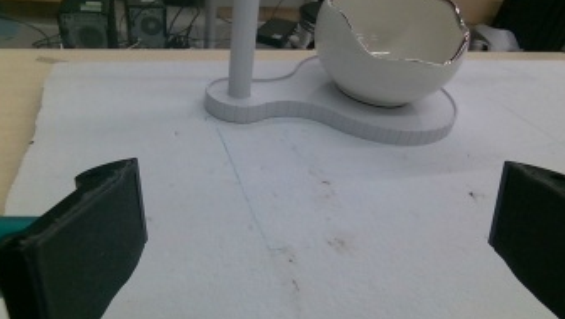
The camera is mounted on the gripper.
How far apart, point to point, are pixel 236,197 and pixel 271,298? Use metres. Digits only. 0.075
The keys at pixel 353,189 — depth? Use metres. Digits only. can't see any keys
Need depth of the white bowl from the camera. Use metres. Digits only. 0.376
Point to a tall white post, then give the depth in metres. 246,24, 0.286 meters
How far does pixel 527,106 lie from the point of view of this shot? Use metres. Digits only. 0.438
